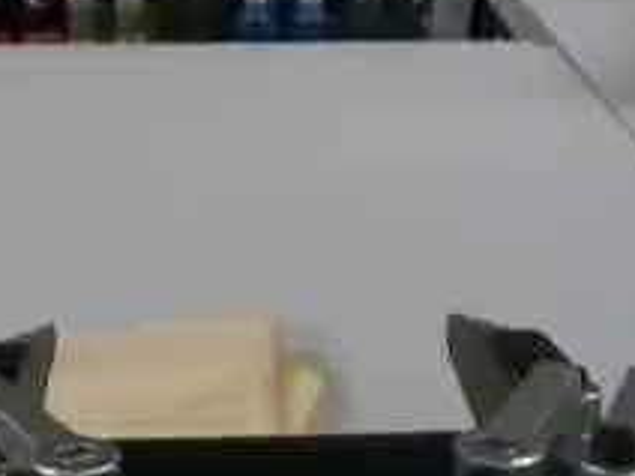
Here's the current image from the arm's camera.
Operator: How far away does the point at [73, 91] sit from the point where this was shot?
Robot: 578 millimeters
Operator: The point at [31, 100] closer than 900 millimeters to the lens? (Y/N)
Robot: Y
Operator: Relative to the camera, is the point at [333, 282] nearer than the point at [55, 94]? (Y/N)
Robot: Y
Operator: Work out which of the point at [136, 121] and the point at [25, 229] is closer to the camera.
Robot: the point at [25, 229]
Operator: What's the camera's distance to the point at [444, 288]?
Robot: 430 millimeters
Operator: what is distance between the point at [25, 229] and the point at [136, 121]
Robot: 122 millimeters
